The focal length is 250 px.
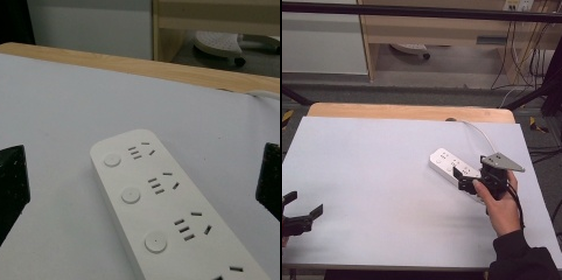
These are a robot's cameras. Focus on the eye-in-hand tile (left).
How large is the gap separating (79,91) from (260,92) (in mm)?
250

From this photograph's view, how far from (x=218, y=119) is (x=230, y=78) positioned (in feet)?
0.458

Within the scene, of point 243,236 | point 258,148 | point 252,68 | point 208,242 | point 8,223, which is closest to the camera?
point 8,223

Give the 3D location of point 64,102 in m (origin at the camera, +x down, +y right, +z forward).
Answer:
(-0.055, -0.110, 0.362)

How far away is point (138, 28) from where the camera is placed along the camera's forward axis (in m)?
1.379

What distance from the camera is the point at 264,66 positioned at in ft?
5.376

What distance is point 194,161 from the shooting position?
26.5cm

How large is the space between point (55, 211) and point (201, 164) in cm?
14.9

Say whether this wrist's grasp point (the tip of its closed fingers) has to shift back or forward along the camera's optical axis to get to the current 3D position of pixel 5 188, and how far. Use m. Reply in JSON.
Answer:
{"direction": "back", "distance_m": 0.039}

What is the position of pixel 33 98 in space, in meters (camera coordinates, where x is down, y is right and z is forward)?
(-0.063, -0.163, 0.374)

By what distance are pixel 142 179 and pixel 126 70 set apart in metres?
0.303

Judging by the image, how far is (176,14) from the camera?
1.342 meters

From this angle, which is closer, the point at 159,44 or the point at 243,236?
the point at 243,236

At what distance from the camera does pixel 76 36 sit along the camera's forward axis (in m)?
1.489

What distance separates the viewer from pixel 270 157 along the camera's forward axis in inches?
3.65

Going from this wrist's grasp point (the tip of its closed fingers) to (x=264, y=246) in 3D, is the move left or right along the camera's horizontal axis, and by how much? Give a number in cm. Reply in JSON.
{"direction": "right", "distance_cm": 9.3}

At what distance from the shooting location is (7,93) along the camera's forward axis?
388mm

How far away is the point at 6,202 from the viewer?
0.243 feet

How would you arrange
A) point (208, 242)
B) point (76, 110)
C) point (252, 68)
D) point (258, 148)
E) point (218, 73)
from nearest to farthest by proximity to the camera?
point (208, 242) < point (258, 148) < point (76, 110) < point (218, 73) < point (252, 68)

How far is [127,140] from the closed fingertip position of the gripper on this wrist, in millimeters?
134

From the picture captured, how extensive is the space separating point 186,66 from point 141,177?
30.8 cm

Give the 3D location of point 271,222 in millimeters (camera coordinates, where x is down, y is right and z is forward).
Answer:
(67, 105, 213)

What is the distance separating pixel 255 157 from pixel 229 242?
12.3cm

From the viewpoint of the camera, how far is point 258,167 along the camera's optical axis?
0.842 feet

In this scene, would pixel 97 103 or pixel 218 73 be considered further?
pixel 218 73

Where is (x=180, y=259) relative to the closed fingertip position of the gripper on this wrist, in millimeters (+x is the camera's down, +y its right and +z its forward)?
(67, 25, 48)
